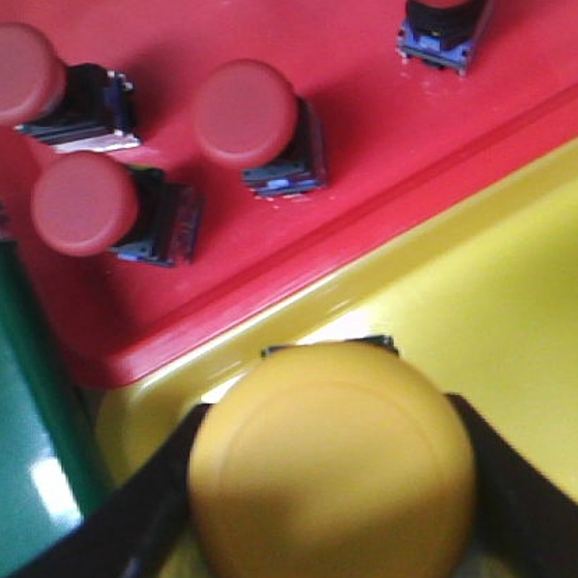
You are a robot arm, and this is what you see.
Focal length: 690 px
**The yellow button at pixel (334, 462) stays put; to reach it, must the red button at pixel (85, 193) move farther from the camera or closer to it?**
closer

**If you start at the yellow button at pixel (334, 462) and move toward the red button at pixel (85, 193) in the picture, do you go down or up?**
up

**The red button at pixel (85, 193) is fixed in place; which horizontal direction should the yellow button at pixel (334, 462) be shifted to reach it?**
left

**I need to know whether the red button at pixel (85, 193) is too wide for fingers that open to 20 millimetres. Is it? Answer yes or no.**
yes

